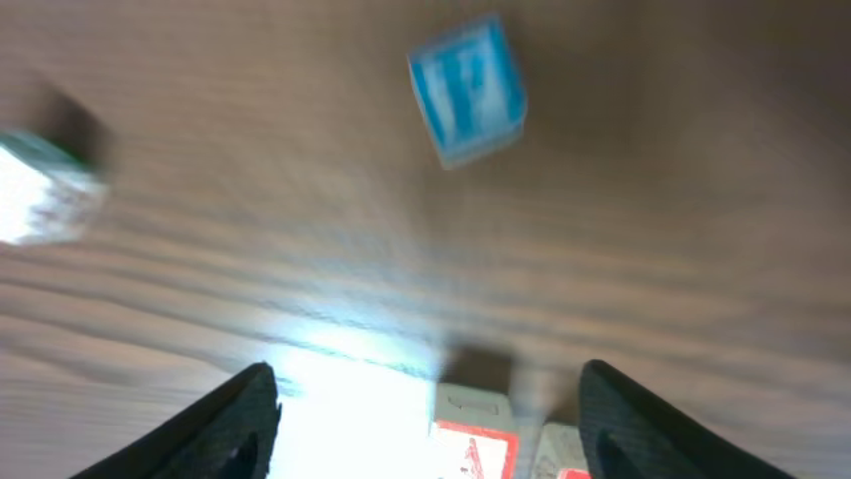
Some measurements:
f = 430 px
> To slide the cube at (x=560, y=454) away from the centre of the photo, which side of it should I push, right or left?
Left
> Moving the cube at (x=560, y=454) the greatest distance sideways to touch a side border, which border, left or right, would it touch?
Left
